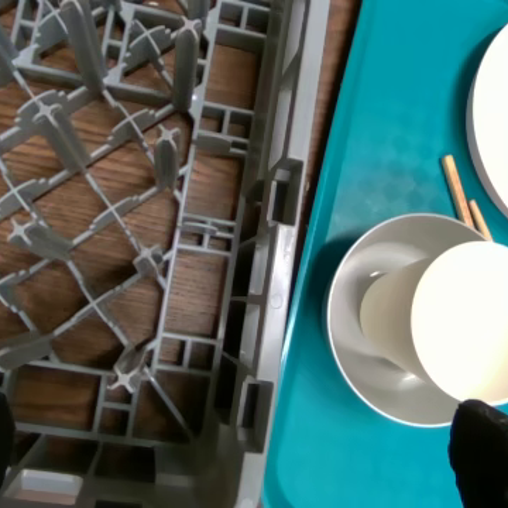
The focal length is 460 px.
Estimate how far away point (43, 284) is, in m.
0.273
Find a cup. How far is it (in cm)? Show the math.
Pixel: (456, 315)
Opposite edges: (426, 381), (503, 246)
Apparent size = √((503 - 426)² + (381 - 246)²) = 155 px
Physical size ≈ 7.6 cm
Depth = focal length × physical size / apparent size = 460 × 7.6 / 155 = 22.6 cm
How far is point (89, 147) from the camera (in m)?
0.286
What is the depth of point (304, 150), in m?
0.201
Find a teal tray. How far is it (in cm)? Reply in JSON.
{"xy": [350, 459], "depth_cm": 29.1}
